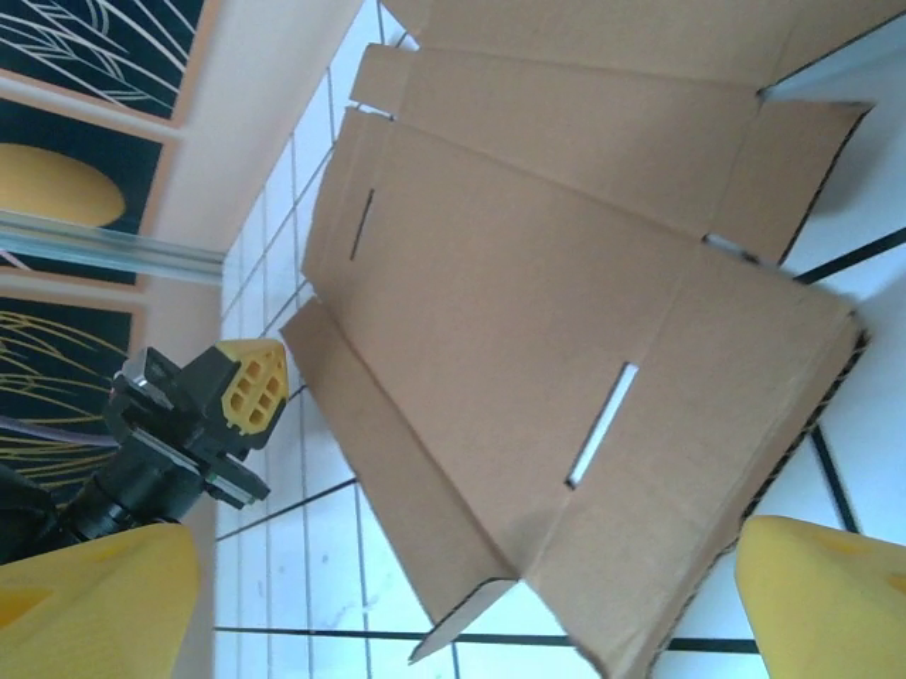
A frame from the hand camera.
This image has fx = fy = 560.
Give the horizontal offset in the image from the fingertips to the box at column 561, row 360. right: 1.8 inches
